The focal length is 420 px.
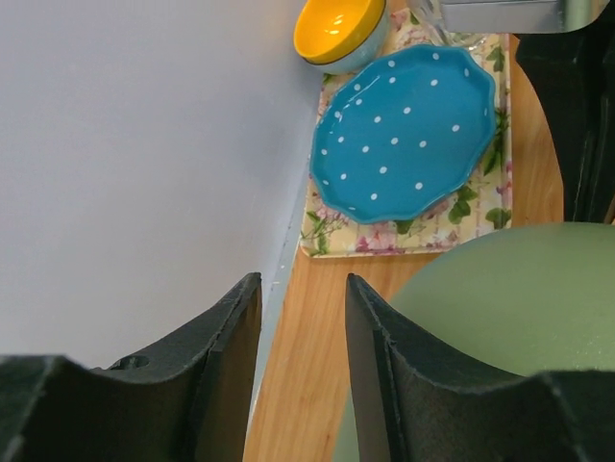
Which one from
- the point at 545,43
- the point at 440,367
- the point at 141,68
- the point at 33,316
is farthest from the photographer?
the point at 141,68

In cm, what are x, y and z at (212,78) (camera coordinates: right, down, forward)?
(-9.3, -15.0, 40.8)

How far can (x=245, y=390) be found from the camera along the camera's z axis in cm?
10.9

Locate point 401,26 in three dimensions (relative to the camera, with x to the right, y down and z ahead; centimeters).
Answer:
(10.7, -23.4, 47.5)

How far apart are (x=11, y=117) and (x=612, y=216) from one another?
363 millimetres

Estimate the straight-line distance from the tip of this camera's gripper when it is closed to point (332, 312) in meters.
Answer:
0.279

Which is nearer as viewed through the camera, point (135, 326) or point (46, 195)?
point (46, 195)

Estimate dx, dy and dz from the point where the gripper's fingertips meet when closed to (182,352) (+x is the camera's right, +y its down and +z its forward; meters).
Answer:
(-0.023, 0.005, -0.069)

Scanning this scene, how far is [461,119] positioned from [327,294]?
214mm

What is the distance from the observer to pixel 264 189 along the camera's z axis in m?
0.472

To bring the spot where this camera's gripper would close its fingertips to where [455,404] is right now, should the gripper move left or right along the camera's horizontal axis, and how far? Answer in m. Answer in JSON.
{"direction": "right", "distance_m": 0.018}

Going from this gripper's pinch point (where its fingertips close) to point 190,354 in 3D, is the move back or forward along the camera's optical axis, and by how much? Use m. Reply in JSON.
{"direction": "back", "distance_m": 0.070}

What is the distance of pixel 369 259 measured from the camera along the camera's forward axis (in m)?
0.417

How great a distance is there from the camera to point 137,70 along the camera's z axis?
34.7 cm

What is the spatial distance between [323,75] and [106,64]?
0.274 meters

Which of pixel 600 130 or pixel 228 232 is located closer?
pixel 600 130

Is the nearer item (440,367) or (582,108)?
(440,367)

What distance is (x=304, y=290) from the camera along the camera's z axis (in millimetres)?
450

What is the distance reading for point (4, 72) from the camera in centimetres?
27.4

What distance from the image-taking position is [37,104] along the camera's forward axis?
0.291 m

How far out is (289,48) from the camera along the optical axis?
1.611ft

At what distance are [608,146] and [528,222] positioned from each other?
7.14 inches

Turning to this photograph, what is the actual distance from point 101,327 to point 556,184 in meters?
0.390

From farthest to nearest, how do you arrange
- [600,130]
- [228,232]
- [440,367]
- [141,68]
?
[228,232] > [141,68] > [600,130] > [440,367]

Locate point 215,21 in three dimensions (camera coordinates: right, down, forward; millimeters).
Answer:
(-90, -204, 405)

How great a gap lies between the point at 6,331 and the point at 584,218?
0.360 m

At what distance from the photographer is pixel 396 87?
0.448 m
